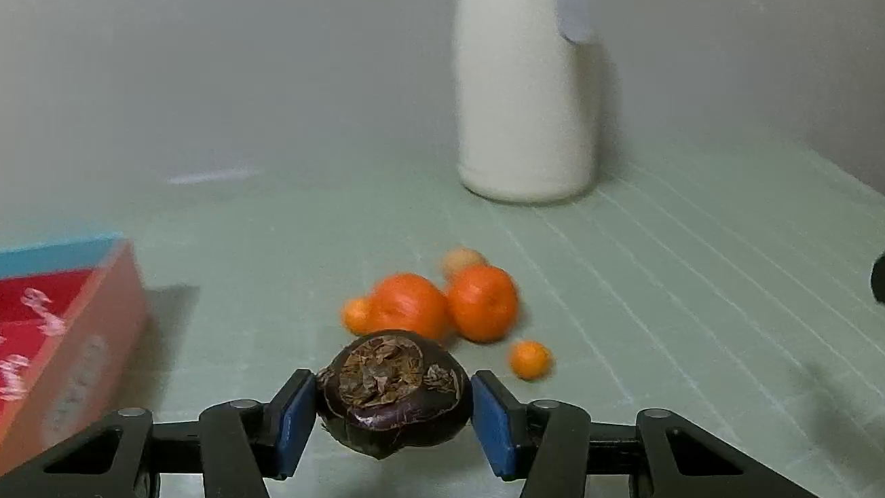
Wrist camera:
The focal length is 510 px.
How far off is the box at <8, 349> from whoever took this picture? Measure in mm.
The box at <8, 349> is at a depth of 275 millimetres.
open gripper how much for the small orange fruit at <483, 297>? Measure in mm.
The physical width of the small orange fruit at <483, 297> comes out to 37 millimetres.
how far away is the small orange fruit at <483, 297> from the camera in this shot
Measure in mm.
The distance from the camera to the small orange fruit at <483, 297> is 257 millimetres.
